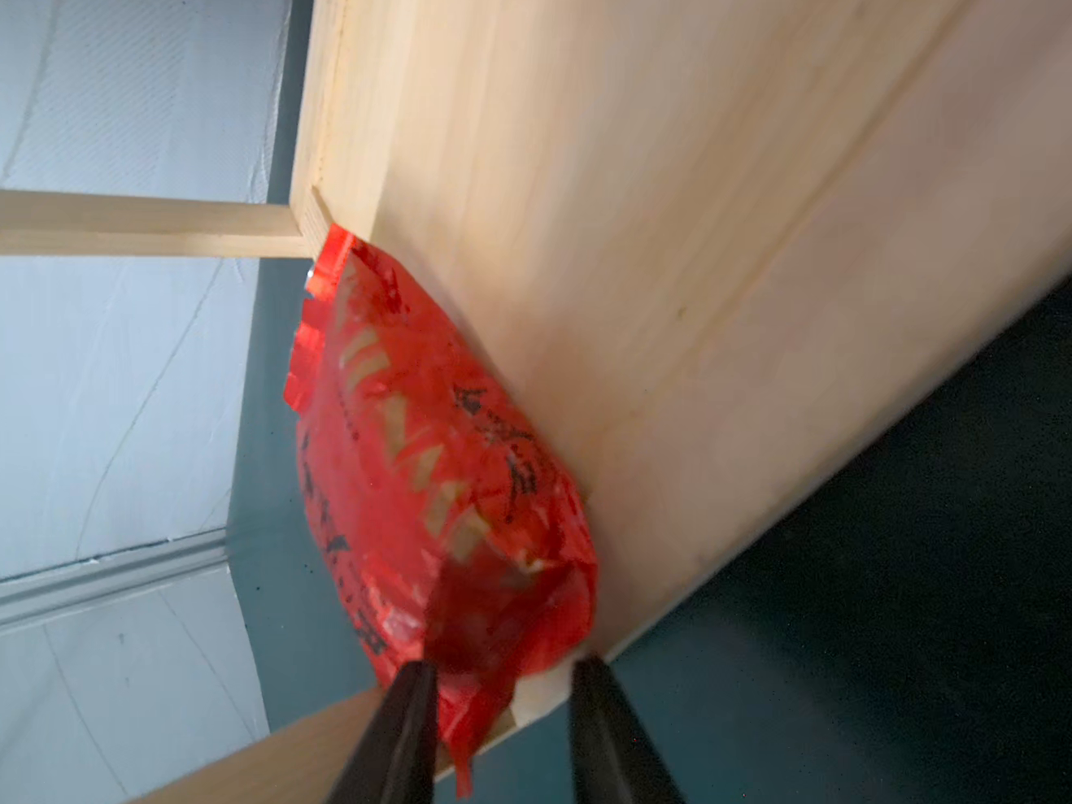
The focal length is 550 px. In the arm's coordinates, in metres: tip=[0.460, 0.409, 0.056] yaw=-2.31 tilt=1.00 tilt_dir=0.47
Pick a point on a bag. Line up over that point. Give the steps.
Bag: pixel (443, 505)
Going straight down, the gripper lands at: (486, 700)
Offset right in the image ≈ -0.003 m
Offset up in the image ≈ 0.034 m
Image right, in the arm's axes = (cos(yaw), sin(yaw)) = (cos(-2.31), sin(-2.31)) = (-0.674, -0.739)
Image up, in the arm's axes = (-sin(yaw), cos(yaw)) = (0.739, -0.674)
Move = offset right × image right + offset up × image up = -0.003 × (-0.674, -0.739) + 0.034 × (0.739, -0.674) = (0.027, -0.021) m
Goal = tip + move = (0.460, 0.409) + (0.027, -0.021) = (0.487, 0.388) m
Distance to move = √(0.027² + (-0.021)²) = 0.034 m
Lined up before moving (within 0.02 m)? 0.034 ≥ 0.02, so no
